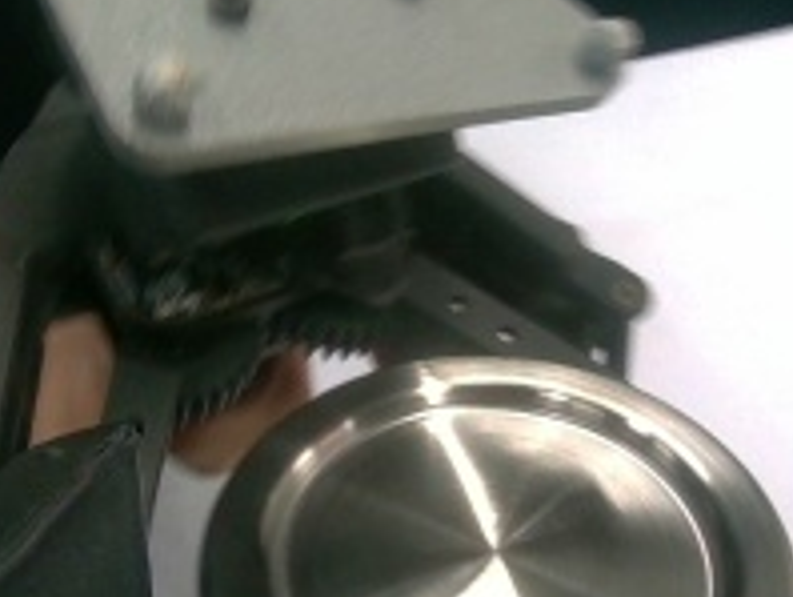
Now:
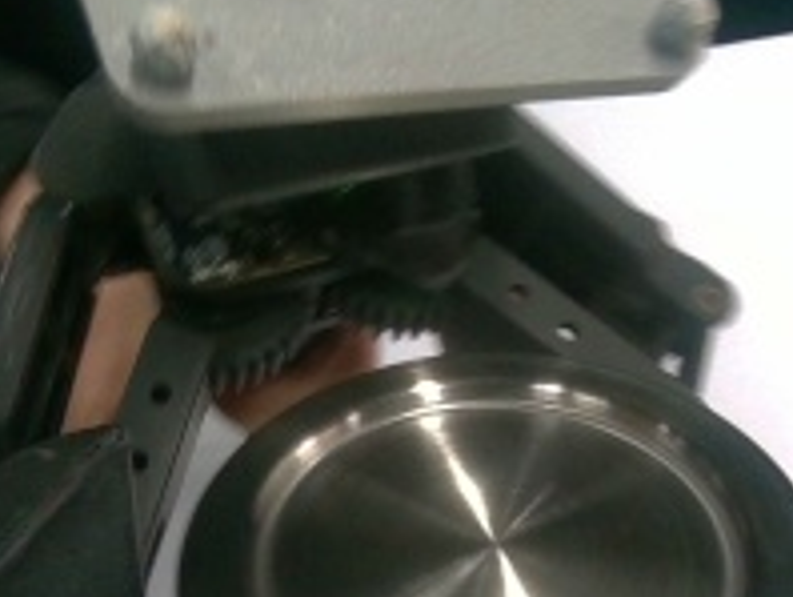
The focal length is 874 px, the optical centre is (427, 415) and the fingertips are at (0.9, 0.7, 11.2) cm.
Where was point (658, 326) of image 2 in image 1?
[584, 323]
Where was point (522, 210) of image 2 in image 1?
[453, 226]
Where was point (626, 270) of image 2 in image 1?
[552, 274]
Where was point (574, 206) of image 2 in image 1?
[501, 219]
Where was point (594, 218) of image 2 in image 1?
[520, 229]
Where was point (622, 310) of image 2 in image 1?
[550, 311]
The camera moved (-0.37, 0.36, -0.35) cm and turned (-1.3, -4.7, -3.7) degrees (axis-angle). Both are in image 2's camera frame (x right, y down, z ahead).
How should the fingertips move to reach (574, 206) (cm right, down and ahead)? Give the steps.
Match in image 1: (501, 219)
Lens distortion: too large to triangulate
Depth by eye: about 15.9 cm
Right of the camera = (x - centre x) * depth / focal length = (574 - 427) * 15.9 / 874 = 2.7 cm
Down from the camera = (y - centre y) * depth / focal length = (206 - 415) * 15.9 / 874 = -3.8 cm
Offset = (right, down, depth) - fingertips = (2.7, -3.8, 15.9) - (0.9, 0.7, 11.2) = (1.8, -4.5, 4.7) cm
Between the fingers? no
